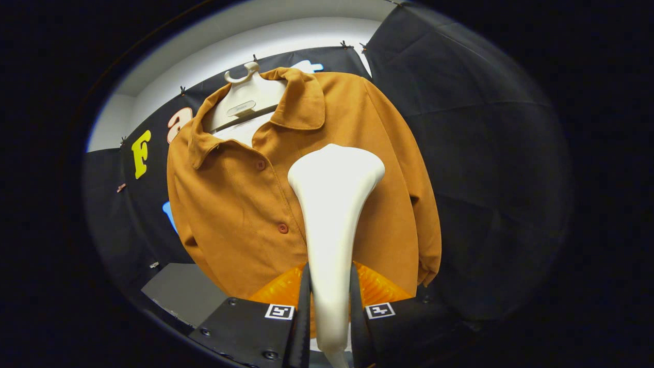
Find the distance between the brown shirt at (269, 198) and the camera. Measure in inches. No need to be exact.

9in

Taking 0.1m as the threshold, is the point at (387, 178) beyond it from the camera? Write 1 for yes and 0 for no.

1

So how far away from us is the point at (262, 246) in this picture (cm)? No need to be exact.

22cm

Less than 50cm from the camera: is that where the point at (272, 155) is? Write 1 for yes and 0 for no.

1

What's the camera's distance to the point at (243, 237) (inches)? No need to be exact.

9in

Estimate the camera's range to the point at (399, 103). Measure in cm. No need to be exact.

78cm

